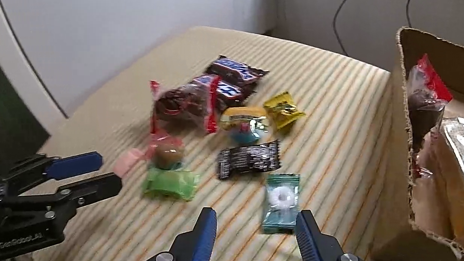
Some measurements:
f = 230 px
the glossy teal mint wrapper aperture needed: 0.025 m
